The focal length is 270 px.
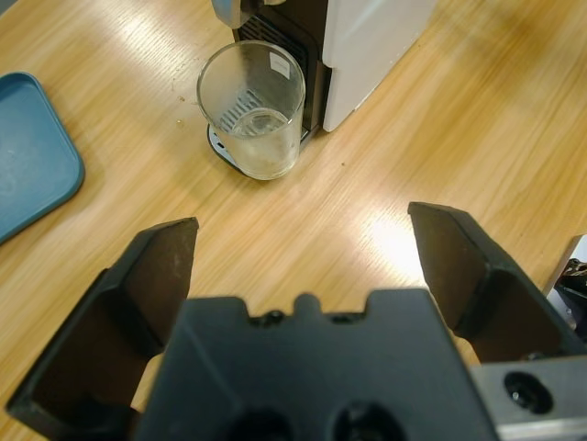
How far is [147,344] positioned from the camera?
86 millimetres

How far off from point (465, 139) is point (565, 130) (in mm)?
125

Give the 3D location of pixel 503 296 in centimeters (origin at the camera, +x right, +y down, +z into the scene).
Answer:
(5.6, 1.6, 7.5)

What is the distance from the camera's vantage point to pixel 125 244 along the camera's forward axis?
269mm

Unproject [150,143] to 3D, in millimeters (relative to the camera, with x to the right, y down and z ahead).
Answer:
(-157, -99, 286)

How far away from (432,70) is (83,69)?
0.40 metres

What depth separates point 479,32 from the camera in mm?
322

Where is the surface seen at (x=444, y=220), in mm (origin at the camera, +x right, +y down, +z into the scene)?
(51, -6, 97)

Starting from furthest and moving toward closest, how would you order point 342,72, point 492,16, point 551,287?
point 492,16 > point 551,287 > point 342,72

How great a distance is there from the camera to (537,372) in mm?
49

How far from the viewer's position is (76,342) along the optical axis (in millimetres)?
63

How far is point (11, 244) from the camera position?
0.27 metres

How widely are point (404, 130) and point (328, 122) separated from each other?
0.09 meters

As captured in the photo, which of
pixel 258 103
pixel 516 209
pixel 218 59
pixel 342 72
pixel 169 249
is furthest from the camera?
pixel 516 209

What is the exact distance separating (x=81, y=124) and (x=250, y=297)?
0.849ft

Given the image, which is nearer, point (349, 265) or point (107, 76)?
point (349, 265)

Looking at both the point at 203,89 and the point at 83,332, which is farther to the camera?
the point at 203,89

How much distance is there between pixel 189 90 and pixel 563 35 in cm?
46.9

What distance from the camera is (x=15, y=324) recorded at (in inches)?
9.97

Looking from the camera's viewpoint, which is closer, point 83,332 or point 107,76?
point 83,332

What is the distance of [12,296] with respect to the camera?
0.844 ft

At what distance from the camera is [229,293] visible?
264 mm

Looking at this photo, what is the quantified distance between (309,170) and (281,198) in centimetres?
4.3
